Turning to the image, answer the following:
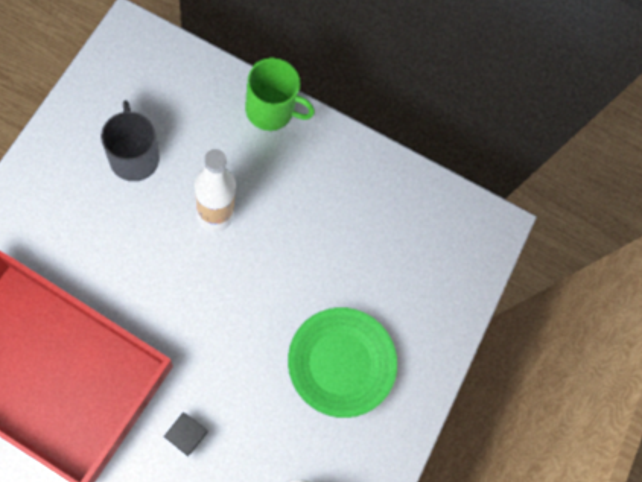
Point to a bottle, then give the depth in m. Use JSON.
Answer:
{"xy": [215, 193], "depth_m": 1.058}

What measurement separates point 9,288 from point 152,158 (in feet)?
0.990

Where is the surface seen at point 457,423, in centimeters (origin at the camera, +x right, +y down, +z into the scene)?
(30.9, 41.4, 165.5)

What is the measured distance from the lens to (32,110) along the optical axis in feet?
6.222

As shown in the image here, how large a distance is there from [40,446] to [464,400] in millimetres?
981

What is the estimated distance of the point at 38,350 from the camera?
1107mm

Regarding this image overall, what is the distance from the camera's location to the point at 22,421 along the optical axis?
42.22 inches

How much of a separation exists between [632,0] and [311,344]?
695 mm

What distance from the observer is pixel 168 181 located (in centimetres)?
122.0

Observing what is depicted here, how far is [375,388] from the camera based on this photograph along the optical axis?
1.153 metres

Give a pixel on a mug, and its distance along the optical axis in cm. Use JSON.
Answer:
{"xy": [128, 143], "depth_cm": 122.6}

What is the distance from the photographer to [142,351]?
1128 millimetres

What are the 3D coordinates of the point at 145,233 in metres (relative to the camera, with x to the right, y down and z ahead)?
(-0.287, -0.012, 1.188)

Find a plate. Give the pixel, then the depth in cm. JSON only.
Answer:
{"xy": [343, 362], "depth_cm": 116.6}

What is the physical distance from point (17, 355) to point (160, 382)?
0.736 feet

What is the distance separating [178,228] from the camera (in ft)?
3.931

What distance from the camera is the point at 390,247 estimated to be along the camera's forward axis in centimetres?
124.0
